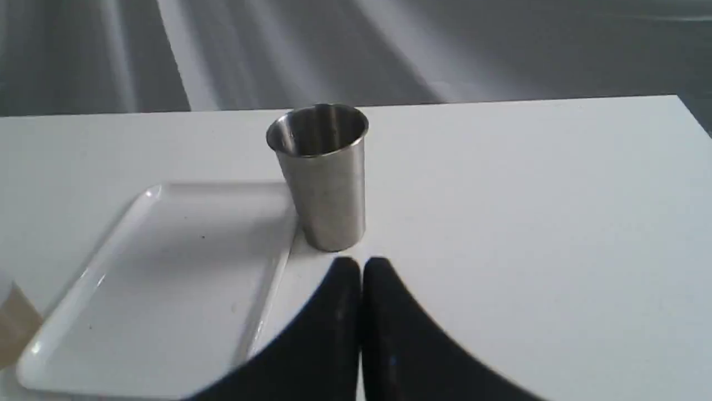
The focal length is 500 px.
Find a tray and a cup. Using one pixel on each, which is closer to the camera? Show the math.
Tray: at (166, 278), depth ≈ 47.7 cm
Cup: at (323, 176), depth ≈ 41.7 cm
Comparison: 41.7 < 47.7
Closer: cup
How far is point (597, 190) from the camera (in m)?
0.528
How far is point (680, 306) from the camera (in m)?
0.403
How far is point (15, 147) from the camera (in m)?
0.695
